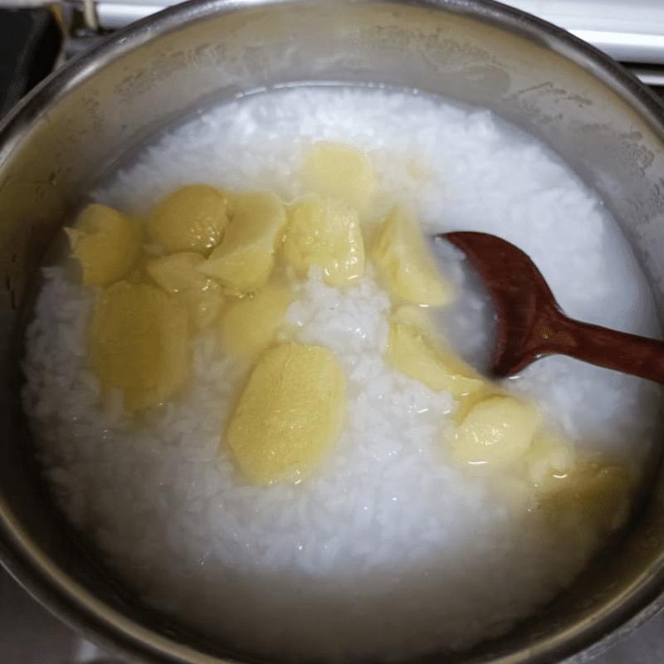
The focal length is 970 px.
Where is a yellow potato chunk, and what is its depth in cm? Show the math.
Pixel: (288, 413)
Edge pixels: (256, 483), (318, 347)
Size in pixels = √((318 - 256)² + (483 - 347)²) = 149 px
True size ≈ 4.5 cm
Depth = focal length × true size / size in pixels = 970 × 4.5 / 149 = 29.3 cm
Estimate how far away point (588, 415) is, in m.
0.312
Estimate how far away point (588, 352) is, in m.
0.297
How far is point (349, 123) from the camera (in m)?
0.364
